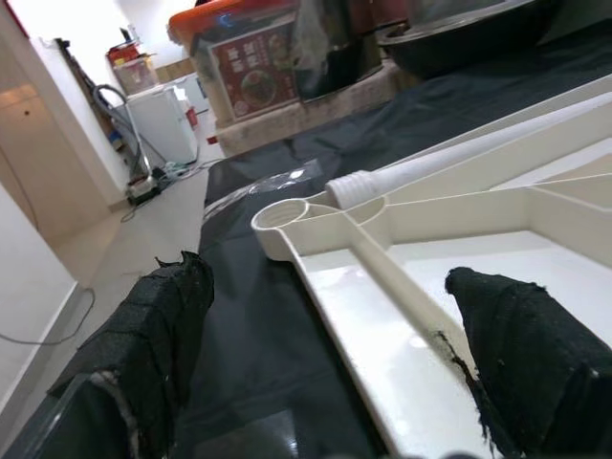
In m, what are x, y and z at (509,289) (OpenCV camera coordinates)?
(0.041, 0.012, 0.081)

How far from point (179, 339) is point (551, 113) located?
0.379 metres

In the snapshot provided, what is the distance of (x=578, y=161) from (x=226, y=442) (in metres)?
0.332

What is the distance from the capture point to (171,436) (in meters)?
0.078

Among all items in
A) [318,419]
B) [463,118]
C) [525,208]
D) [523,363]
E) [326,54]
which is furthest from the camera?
[326,54]

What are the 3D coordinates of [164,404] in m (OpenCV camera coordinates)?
(-0.028, 0.034, 0.075)

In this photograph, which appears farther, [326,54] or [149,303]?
[326,54]

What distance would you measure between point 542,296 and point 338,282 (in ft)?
0.684

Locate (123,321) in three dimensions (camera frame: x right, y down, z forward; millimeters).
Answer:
(-34, 17, 71)

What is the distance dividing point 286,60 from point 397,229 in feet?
2.616

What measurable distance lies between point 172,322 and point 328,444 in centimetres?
14.8

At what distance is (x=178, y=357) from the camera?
3.20 inches

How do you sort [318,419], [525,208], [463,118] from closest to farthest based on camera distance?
[318,419], [525,208], [463,118]

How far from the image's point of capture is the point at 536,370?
7.1 cm

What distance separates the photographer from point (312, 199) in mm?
352

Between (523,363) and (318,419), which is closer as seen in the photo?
(523,363)

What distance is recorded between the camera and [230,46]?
93.9cm

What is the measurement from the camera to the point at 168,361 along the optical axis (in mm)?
77

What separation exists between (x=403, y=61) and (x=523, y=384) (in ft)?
2.759

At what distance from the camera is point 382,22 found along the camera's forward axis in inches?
40.39

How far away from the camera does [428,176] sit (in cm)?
31.5

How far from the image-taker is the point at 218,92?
99.4cm

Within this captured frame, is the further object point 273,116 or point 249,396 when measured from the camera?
point 273,116
